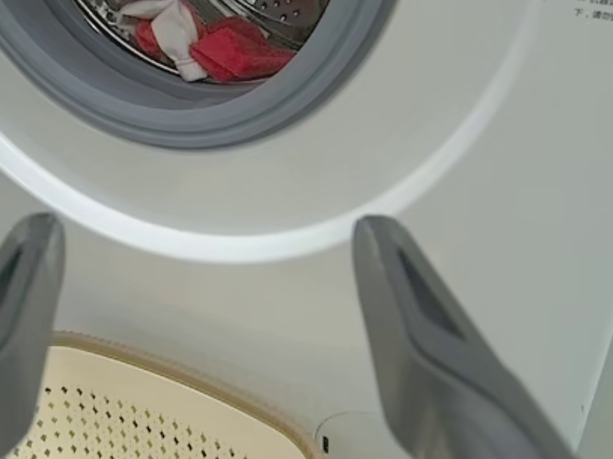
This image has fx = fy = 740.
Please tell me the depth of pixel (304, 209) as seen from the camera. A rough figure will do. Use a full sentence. The distance between the lens and pixel (304, 209) is 45 cm.
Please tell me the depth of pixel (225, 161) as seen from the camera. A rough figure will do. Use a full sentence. The distance between the lens and pixel (225, 161) is 46 cm.
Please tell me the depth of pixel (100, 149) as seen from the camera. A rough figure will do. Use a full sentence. The distance between the lens and pixel (100, 149) is 49 cm.
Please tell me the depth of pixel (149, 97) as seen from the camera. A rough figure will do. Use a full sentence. The distance between the lens and pixel (149, 97) is 48 cm.
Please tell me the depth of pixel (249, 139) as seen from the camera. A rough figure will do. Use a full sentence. The distance between the lens and pixel (249, 139) is 44 cm.
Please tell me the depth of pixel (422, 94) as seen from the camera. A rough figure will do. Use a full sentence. The distance between the lens and pixel (422, 94) is 39 cm.
